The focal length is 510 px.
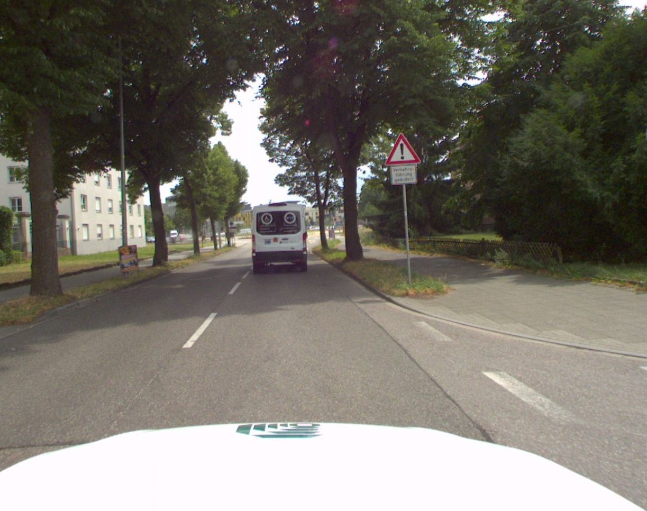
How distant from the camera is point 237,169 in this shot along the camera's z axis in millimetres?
52963

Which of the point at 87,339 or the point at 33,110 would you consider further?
the point at 33,110

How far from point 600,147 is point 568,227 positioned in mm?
2777

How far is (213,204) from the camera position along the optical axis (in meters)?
41.7

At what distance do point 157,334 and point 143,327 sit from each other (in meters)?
1.02

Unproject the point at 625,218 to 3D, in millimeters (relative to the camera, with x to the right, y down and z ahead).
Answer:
(7116, -900, 13099)

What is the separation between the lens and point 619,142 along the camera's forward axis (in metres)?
14.0

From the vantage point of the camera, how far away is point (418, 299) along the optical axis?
1069cm

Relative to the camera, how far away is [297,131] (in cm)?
2180

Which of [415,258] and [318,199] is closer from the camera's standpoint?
[415,258]

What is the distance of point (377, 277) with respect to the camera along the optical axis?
14354 mm

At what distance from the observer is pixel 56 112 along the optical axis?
1149 centimetres

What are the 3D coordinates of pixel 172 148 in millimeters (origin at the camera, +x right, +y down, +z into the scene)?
(-6640, -4583, 21458)

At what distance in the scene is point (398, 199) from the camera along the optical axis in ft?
146

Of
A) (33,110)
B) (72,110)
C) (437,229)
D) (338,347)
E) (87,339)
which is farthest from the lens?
(437,229)

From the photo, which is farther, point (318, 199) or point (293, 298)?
point (318, 199)

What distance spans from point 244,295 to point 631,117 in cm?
1035

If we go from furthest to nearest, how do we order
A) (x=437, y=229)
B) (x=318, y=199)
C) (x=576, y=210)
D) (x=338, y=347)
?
(x=437, y=229)
(x=318, y=199)
(x=576, y=210)
(x=338, y=347)

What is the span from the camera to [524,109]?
21.7 metres

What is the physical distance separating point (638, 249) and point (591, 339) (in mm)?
8009

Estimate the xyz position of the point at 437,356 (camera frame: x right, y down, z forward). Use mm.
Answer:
(1281, 1154, 6223)

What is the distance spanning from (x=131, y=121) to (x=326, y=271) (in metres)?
10.0

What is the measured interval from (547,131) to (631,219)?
3.72 m
